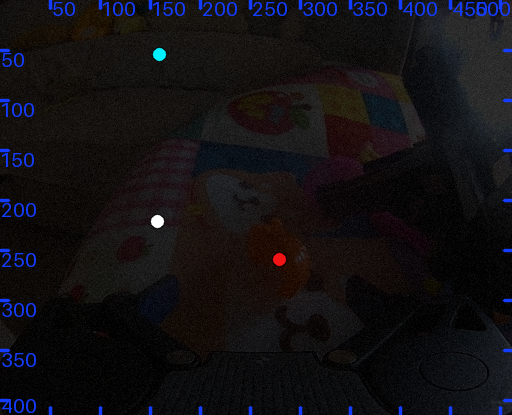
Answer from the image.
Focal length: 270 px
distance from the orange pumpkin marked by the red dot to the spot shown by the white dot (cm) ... 11.8
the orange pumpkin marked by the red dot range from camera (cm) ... 18.3
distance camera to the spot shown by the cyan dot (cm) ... 103.7
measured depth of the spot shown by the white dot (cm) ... 23.5
